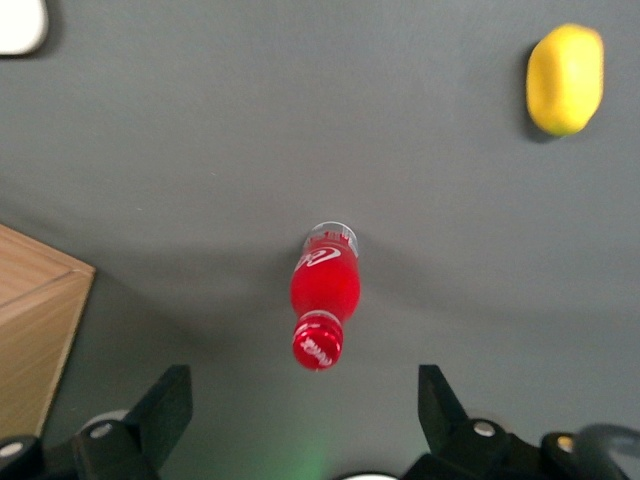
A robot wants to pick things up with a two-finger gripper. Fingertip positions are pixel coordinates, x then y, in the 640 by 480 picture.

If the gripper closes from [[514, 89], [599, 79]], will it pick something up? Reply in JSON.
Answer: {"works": true}

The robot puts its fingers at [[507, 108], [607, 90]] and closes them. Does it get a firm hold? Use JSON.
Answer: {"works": true}

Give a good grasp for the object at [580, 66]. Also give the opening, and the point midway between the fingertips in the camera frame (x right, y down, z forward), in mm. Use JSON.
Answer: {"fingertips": [[507, 102], [608, 54]], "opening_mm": 86, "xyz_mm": [197, -137, 324]}

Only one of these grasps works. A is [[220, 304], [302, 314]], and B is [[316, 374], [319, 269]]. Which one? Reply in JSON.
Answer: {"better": "B", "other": "finger_hits_object"}

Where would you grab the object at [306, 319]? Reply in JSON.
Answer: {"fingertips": [[278, 319], [360, 329]]}

